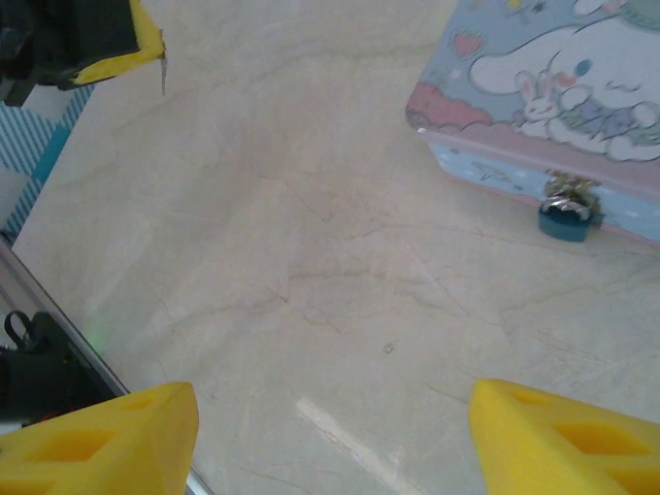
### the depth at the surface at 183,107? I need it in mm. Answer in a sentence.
The distance between the lens and the surface at 183,107 is 428 mm.

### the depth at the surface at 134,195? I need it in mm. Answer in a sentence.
The distance between the lens and the surface at 134,195 is 432 mm.

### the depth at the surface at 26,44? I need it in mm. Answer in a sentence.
The distance between the lens and the surface at 26,44 is 203 mm.

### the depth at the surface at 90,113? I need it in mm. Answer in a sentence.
The distance between the lens and the surface at 90,113 is 520 mm.

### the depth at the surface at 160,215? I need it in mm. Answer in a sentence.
The distance between the lens and the surface at 160,215 is 404 mm.

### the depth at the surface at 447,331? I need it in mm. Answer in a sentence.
The distance between the lens and the surface at 447,331 is 248 mm.

